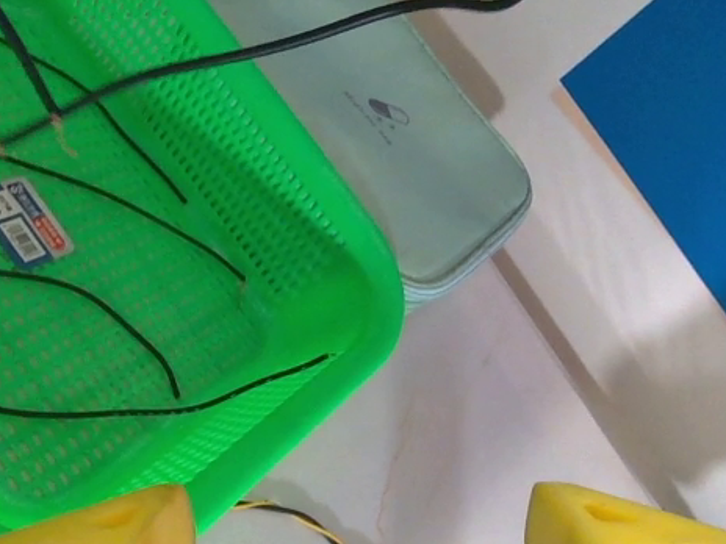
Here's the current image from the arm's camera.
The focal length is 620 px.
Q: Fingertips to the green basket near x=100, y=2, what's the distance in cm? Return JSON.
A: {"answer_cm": 41.1}
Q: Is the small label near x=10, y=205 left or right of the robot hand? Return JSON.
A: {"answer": "left"}
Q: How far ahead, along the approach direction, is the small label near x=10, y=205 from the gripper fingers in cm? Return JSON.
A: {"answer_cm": 26.1}
